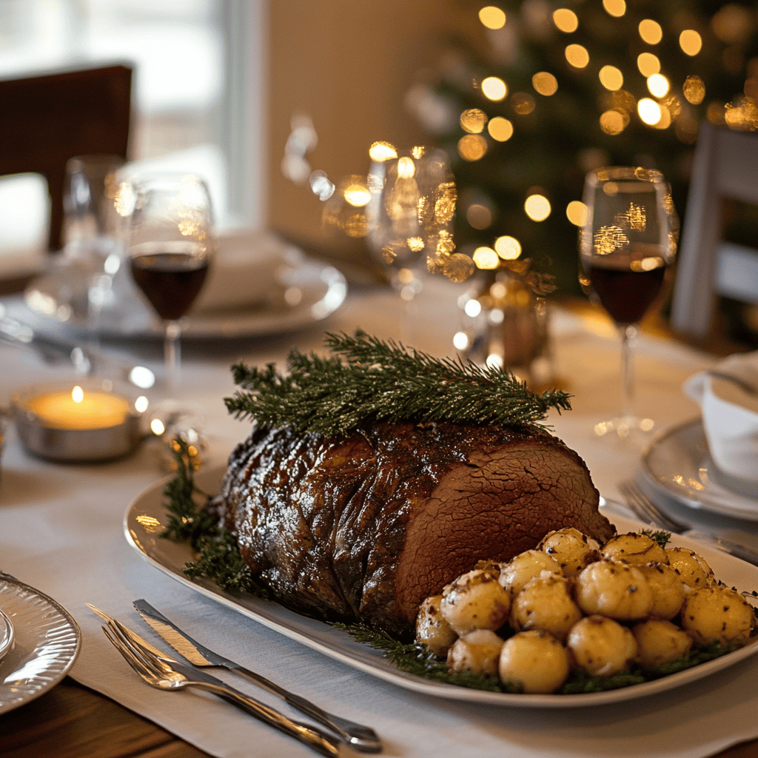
[request] Quick one: the white dinner plate located at (138, 319) or the table knife located at (213, 658), which is farther out from the camera?
(1) the table knife
(2) the white dinner plate
[reply] 2
[request] What distance separates the fresh rosemary sprig located at (382, 388) from the camera?
(1) 2142 mm
(2) 891 mm
(3) 575 mm
(4) 1381 mm
[reply] 2
[request] Report the depth value at the roast beef located at (397, 511).
(1) 528 mm
(2) 341 mm
(3) 818 mm
[reply] 3
